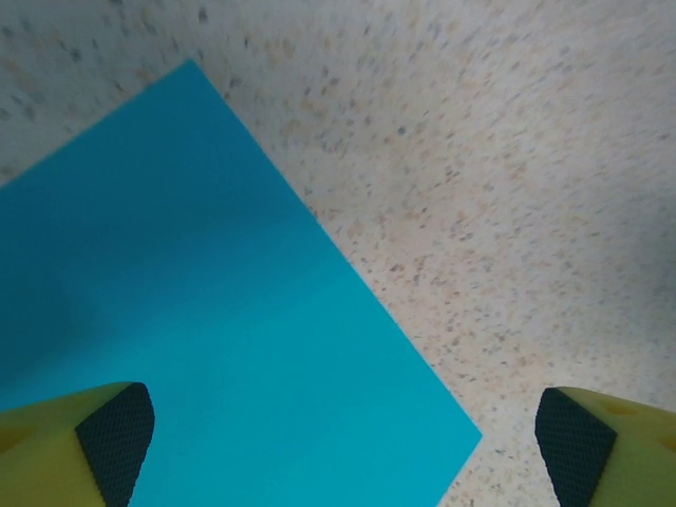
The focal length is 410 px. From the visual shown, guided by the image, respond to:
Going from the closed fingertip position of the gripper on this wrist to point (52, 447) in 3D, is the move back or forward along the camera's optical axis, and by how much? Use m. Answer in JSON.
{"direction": "back", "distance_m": 0.030}

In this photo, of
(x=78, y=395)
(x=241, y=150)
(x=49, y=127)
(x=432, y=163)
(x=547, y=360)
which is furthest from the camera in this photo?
(x=547, y=360)

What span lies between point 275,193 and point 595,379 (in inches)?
8.39

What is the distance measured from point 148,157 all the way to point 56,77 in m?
0.028

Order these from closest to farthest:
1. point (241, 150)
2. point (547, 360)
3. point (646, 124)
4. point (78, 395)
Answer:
point (78, 395), point (241, 150), point (547, 360), point (646, 124)

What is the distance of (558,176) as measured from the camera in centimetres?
20.2

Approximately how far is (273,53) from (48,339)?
0.339ft

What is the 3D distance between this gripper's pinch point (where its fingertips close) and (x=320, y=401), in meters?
0.055

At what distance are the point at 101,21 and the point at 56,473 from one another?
105mm

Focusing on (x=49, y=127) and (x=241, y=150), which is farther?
(x=241, y=150)

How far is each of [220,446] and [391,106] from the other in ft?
0.426

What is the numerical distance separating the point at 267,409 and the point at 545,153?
0.169 metres

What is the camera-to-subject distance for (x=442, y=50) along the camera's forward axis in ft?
0.529

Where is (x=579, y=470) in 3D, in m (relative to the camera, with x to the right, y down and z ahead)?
(0.046, 0.041, 0.077)

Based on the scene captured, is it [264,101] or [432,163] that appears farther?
[432,163]

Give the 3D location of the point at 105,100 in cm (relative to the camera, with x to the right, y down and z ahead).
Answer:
(-6.1, -4.0, 10.7)

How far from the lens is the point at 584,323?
22.2cm

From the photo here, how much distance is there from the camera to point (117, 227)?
0.111 m

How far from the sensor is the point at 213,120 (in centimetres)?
12.1

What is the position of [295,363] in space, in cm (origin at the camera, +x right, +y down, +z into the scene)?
(-1.4, 3.7, 13.9)

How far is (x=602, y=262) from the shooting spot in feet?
0.744

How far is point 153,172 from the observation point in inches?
4.49

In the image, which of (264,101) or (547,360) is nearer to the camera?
(264,101)

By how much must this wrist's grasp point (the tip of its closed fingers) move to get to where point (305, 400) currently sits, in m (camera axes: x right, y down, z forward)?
(-0.012, 0.017, 0.048)

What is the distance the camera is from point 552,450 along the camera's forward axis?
86 millimetres

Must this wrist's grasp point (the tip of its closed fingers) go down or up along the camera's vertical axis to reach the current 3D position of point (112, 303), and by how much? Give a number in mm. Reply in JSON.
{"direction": "up", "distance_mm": 20}

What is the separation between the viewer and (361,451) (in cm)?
15.4
